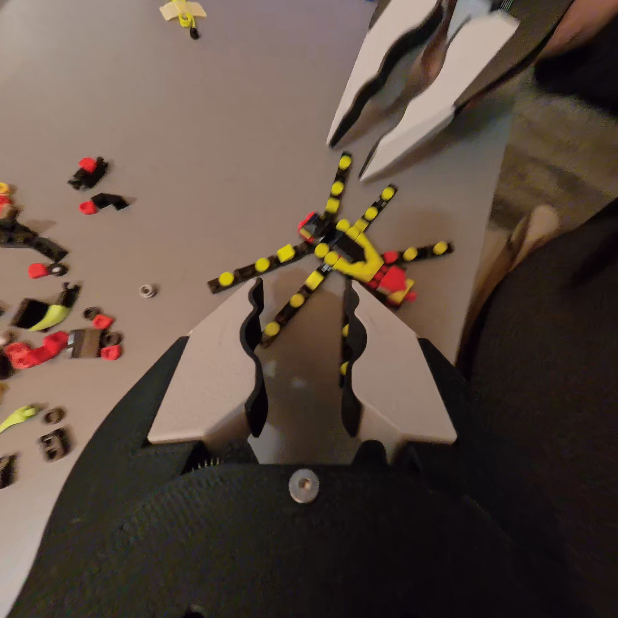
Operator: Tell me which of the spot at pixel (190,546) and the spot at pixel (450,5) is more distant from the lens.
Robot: spot at pixel (450,5)
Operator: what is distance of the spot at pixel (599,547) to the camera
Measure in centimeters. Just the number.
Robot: 11.8
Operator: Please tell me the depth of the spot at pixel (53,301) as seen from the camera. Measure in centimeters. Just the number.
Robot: 15.0
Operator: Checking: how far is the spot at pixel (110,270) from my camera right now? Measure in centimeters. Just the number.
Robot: 15.9
